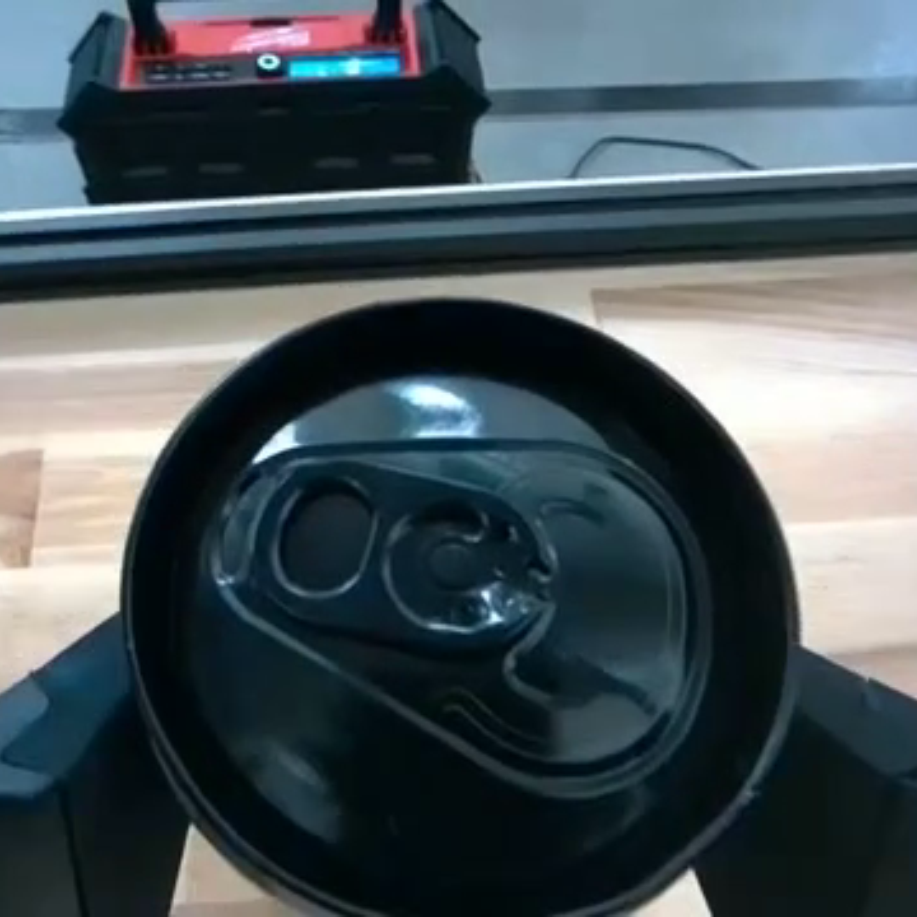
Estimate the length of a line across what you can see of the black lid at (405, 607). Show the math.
True size ~ 5.9 cm
Endpoints: (126, 607), (793, 607)
Size in pixels = 793 - 126 = 667 px
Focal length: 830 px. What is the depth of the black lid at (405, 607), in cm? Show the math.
Depth = focal length * true size / size in pixels = 830 * 5.9 / 667 = 7.3 cm
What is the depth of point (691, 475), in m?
0.079
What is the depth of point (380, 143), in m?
1.094
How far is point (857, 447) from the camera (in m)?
0.252
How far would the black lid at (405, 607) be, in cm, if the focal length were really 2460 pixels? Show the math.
Depth = focal length * true size / size in pixels = 2460 * 5.9 / 667 = 21.8 cm
